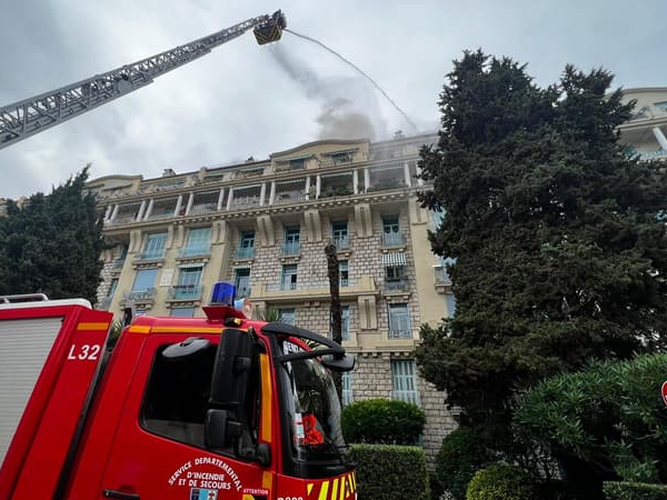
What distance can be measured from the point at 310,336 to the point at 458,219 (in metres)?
9.09

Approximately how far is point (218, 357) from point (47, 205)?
1764cm

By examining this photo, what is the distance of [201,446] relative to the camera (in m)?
2.63

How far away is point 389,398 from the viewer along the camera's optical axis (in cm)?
1549

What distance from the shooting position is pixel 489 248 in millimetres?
9972

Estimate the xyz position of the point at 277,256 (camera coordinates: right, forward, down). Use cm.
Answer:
(-355, 2059, 38)

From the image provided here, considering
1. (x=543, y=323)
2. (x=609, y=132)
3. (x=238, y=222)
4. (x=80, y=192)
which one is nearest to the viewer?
(x=543, y=323)

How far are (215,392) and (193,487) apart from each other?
797 mm

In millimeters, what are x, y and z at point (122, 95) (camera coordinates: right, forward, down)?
(-6200, 9386, -4540)

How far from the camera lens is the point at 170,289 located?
19.4 m

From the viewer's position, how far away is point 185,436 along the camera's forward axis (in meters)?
2.67

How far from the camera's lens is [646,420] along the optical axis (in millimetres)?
5344

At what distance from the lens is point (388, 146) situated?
913 inches

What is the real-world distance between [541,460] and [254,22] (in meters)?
19.3

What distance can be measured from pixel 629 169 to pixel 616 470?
292 inches

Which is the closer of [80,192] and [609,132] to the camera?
[609,132]

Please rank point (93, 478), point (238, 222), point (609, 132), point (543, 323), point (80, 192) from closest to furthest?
point (93, 478)
point (543, 323)
point (609, 132)
point (80, 192)
point (238, 222)

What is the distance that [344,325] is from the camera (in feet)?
58.0

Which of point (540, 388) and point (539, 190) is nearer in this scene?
point (540, 388)

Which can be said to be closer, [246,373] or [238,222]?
[246,373]

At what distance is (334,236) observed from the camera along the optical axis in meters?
21.0

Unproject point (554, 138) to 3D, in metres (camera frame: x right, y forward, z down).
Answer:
(5.97, 10.03, -3.07)

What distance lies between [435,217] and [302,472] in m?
17.9
